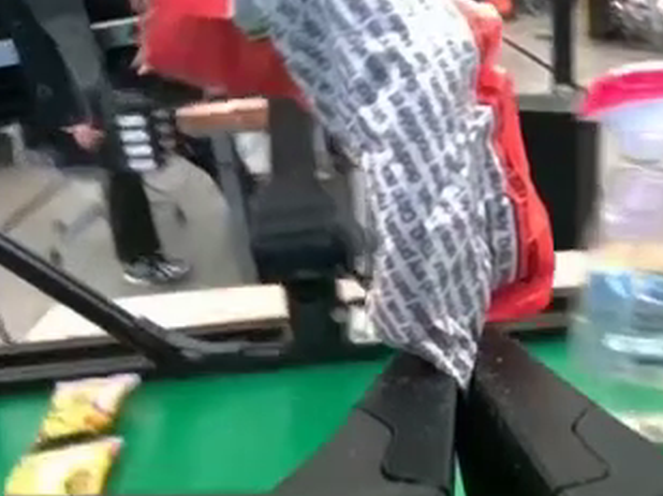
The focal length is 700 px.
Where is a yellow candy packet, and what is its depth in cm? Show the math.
Location: (65, 471)
Edges: (7, 481), (111, 464)
Span in pixels = sqrt((111 - 7)^2 + (481 - 464)^2) = 105 px
True span ≈ 7.6 cm
Depth = focal length * true span / span in pixels = 700 * 7.6 / 105 = 50.7 cm
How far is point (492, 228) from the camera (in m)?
0.103
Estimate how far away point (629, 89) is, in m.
0.422
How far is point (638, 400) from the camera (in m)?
0.514
